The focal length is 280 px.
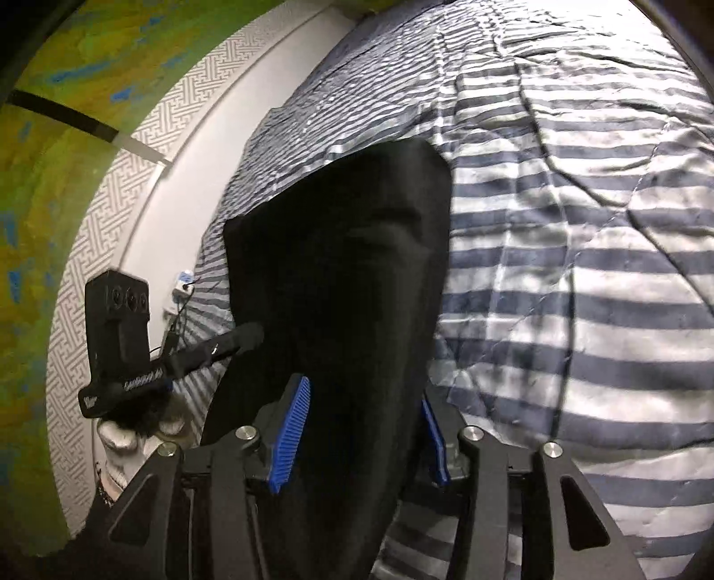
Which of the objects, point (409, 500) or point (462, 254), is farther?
point (462, 254)

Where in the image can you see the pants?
(357, 277)

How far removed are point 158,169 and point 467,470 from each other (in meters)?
0.882

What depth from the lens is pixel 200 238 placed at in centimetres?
71.0

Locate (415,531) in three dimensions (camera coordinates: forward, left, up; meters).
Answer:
(0.099, -0.026, -0.105)

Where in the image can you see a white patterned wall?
[112, 192]

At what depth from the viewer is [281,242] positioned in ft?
0.651

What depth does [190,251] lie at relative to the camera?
69.2 centimetres

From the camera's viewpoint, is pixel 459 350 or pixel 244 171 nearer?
pixel 459 350

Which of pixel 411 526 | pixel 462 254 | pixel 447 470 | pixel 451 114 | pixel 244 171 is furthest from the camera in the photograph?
pixel 244 171

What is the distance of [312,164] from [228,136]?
2.133 feet

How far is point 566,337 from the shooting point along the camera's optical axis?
88mm

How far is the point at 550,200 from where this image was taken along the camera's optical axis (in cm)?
10.6

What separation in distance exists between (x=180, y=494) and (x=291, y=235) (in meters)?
0.174

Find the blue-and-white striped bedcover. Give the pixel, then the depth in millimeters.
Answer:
(580, 268), 90 millimeters

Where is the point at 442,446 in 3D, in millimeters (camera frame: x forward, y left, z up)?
(77, -25, -43)

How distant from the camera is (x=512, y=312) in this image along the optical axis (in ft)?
0.358

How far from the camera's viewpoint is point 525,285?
0.107 m

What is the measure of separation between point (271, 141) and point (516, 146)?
0.674m

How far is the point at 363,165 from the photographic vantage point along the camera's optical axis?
0.456 ft
